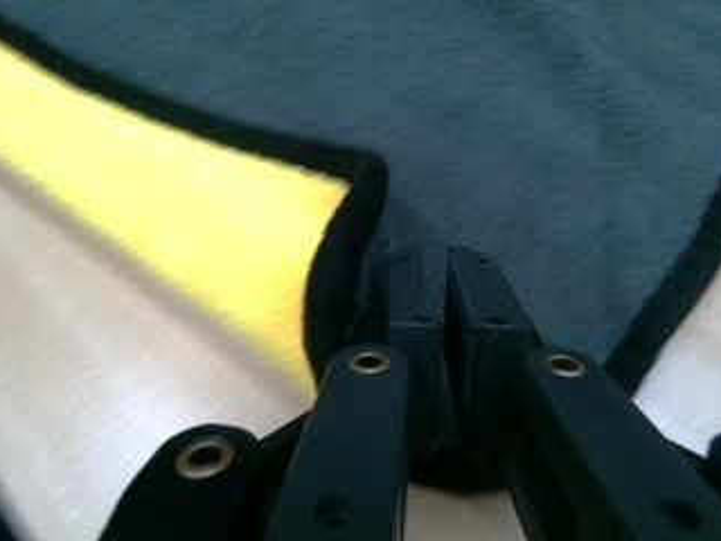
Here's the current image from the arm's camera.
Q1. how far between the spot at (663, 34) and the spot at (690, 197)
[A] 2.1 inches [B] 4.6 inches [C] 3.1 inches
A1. C

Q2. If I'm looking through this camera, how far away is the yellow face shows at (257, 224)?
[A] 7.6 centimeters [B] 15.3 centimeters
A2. B

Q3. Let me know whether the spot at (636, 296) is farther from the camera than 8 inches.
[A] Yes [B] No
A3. B

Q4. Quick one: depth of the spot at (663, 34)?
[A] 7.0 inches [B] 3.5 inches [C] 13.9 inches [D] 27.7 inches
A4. A

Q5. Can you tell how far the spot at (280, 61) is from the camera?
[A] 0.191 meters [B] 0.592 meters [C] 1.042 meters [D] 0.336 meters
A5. A

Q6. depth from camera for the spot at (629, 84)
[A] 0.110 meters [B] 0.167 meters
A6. B

